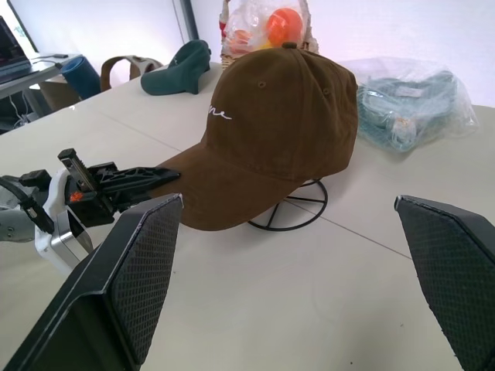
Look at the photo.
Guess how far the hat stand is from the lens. Approx. 38.1 cm.
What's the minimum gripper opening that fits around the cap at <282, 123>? Approx. 12.7 cm.
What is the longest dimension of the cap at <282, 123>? Approx. 21.0 cm.
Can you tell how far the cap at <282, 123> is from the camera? Approx. 29.0 cm.
